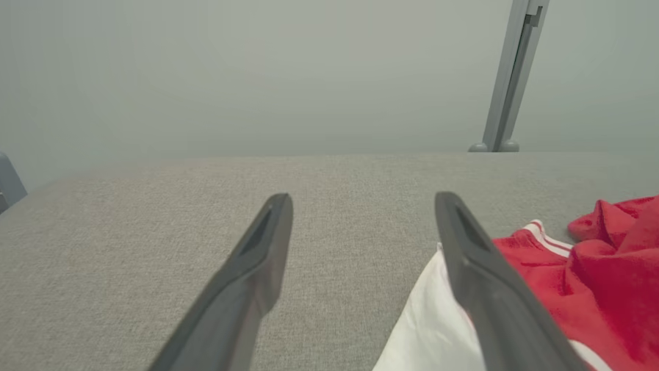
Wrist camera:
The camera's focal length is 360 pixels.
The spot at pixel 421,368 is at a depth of 190 millimetres.
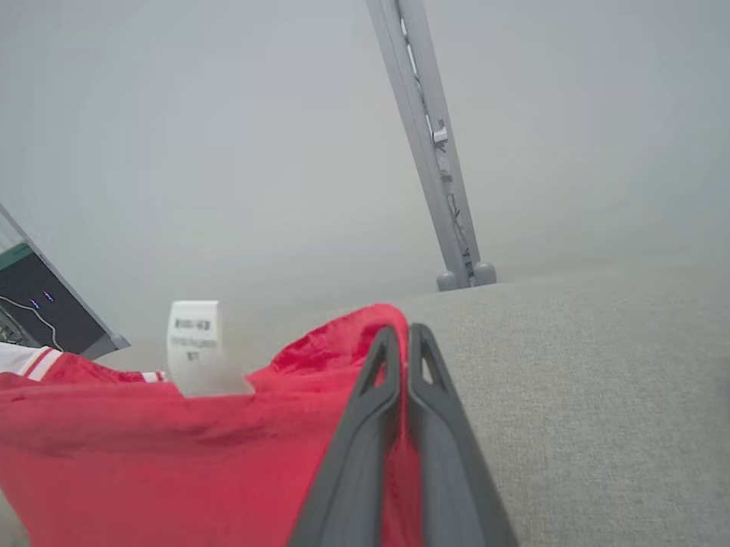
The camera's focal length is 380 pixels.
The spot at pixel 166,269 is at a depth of 933 millimetres.
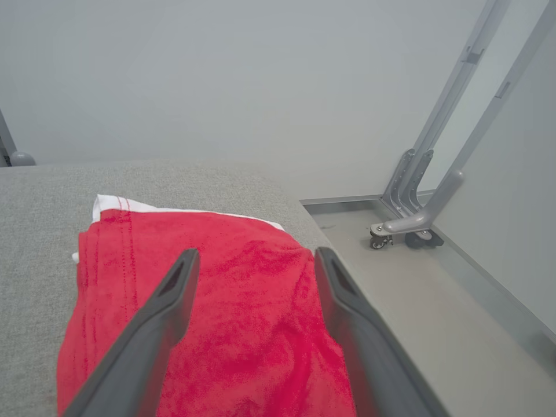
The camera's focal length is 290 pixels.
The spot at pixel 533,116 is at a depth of 613 millimetres.
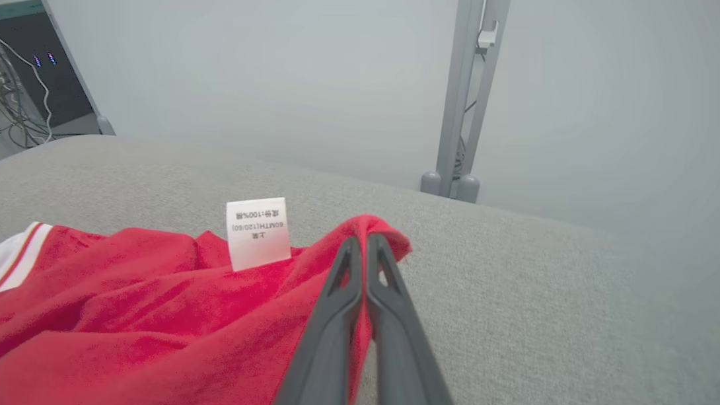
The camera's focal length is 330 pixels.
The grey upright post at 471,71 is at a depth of 542 millimetres.
